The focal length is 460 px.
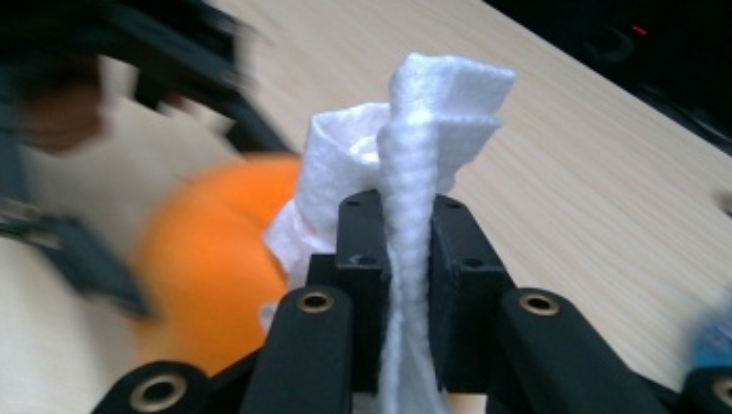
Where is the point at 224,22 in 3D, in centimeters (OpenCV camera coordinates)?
(-5.3, -7.0, 16.8)

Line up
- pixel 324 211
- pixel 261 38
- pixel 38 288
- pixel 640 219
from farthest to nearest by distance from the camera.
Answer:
pixel 261 38
pixel 640 219
pixel 38 288
pixel 324 211

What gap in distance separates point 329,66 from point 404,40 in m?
0.111

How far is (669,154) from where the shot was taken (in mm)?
428

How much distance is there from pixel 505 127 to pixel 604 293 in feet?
0.546

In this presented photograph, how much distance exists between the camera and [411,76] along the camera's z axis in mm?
97

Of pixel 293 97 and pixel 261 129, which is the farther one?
pixel 293 97

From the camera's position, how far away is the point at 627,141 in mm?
427

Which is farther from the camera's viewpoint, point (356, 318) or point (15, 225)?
point (15, 225)

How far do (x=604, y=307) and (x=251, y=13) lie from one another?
0.394 meters

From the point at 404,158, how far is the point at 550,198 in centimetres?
28.2

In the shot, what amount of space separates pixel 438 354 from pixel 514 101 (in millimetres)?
393

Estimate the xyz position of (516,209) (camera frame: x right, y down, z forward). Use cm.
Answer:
(10.5, 0.1, 32.4)

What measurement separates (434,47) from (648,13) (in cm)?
169.8

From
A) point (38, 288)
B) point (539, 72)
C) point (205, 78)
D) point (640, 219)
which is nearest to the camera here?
point (205, 78)

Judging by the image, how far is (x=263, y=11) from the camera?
450 mm

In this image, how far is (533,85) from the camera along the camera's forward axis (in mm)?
466

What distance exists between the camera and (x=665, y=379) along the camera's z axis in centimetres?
25.3

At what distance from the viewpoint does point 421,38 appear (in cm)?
48.5

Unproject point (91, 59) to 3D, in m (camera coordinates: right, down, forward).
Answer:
(-0.105, -0.056, 0.169)

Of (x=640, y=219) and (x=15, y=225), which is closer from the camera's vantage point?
(x=15, y=225)

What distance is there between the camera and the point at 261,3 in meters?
0.461

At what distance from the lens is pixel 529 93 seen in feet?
1.476
